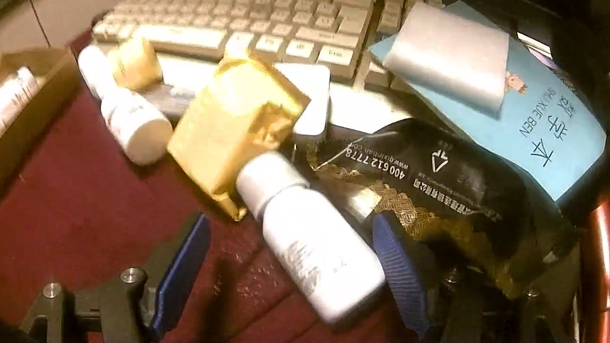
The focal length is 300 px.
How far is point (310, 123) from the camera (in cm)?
16.1
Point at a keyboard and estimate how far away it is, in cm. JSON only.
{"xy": [194, 15], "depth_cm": 24.4}
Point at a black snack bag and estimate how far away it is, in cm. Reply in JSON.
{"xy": [448, 191], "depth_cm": 10.0}
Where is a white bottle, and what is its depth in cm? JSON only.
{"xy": [329, 262], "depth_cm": 10.2}
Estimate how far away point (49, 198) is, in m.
0.154
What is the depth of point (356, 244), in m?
0.106
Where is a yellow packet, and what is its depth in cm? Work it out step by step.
Position in the image: (250, 107)
Opposite edges: (200, 187), (273, 69)
Span in pixels = sqrt((273 - 200)^2 + (187 - 69)^2) = 139 px
Real span: about 6.8 cm
Distance from the camera = focal length * real span / span in pixels = 300 * 6.8 / 139 = 14.7 cm
